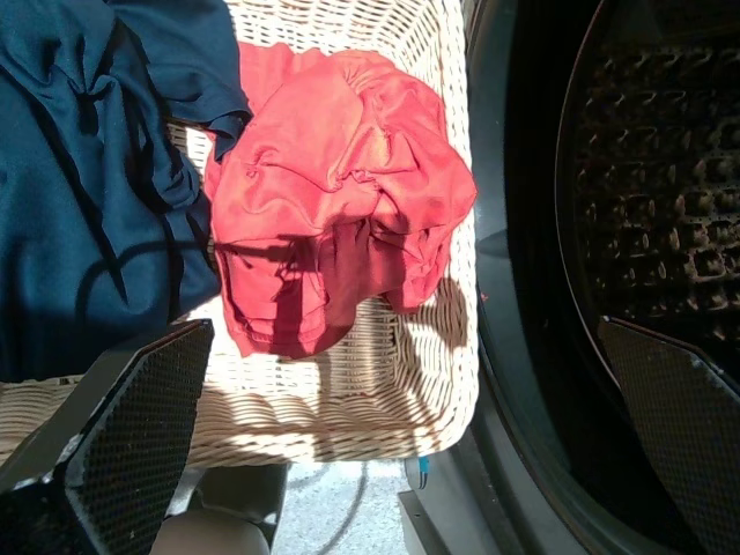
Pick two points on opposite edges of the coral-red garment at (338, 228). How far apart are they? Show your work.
Physical span ~ 19.0 cm
Edge pixels: (333, 344), (347, 50)
Apparent span = sqrt((347 - 333)**2 + (344 - 50)**2) = 294 px
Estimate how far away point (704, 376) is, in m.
0.07
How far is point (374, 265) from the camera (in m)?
0.29
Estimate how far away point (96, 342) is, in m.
0.24
